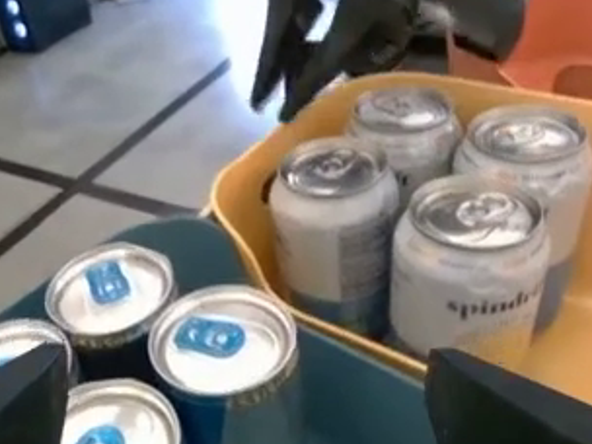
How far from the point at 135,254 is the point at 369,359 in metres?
0.117

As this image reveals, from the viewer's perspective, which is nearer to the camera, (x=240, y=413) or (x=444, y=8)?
(x=240, y=413)

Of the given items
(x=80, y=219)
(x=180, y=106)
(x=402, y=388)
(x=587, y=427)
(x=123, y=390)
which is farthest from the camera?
(x=180, y=106)

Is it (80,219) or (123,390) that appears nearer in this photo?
(123,390)

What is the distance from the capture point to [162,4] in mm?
3734

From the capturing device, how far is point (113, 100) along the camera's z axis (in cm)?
273.3

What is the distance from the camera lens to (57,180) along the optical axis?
7.297 ft

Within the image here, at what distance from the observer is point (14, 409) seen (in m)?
0.076

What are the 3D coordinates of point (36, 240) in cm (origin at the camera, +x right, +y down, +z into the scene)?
(-83.3, 5.6, 192.5)

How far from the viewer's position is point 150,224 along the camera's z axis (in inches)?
11.90

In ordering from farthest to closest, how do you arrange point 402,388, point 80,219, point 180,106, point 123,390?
point 180,106 > point 80,219 > point 402,388 > point 123,390

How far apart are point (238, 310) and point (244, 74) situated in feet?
8.800

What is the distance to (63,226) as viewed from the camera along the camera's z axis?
1.976m

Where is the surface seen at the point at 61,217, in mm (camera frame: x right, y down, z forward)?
(-787, -19, 2031)

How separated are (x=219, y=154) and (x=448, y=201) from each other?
2026 mm

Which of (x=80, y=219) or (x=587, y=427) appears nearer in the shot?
(x=587, y=427)

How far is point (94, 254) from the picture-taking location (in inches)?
10.68

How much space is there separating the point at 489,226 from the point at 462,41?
0.109 metres

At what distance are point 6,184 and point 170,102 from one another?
0.775 meters

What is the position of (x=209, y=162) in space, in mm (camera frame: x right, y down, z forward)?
(-314, -210, 2248)

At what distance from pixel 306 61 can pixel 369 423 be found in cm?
19.1

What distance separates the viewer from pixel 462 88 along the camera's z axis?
38.8 cm

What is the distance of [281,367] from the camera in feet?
0.691
